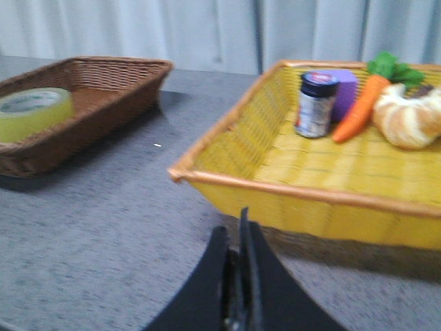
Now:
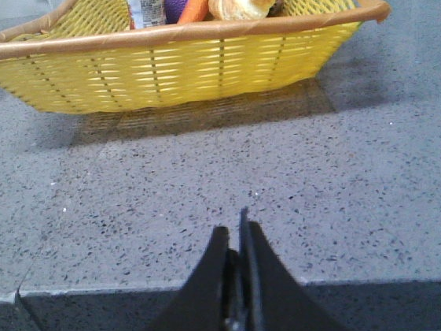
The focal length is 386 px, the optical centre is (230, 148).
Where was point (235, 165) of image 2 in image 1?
[386, 327]
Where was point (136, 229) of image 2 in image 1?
out of view
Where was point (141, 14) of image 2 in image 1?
[309, 116]
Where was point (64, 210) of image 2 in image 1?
hidden
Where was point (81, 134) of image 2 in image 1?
hidden
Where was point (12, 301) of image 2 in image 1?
out of view
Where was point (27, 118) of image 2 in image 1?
[204, 201]
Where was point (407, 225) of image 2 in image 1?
out of view
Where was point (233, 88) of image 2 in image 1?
[394, 242]
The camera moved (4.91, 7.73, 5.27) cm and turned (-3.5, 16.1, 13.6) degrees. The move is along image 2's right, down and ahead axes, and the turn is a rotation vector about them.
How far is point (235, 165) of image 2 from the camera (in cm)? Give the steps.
Match in image 1: (386, 327)
Lens distortion: small
With the camera's turn undone = (386, 327) rotated by (3.5, -16.1, -13.6) degrees = (299, 261)
Shift in y = 261 − 165 = 96 px
Pixels from centre = 261 − 148 = 113 px
Depth = (focal length × move down − pixels from centre × move ahead) / shift = (386 × 7.73 − 113 × 5.27) / 96 = (2983.78 − 595.51) / 96 = 2388.27 / 96 = 24.9 cm
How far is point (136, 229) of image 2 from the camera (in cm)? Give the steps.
Match in image 1: out of view, so can't triangulate
Depth by eye ≈ 21.4 cm
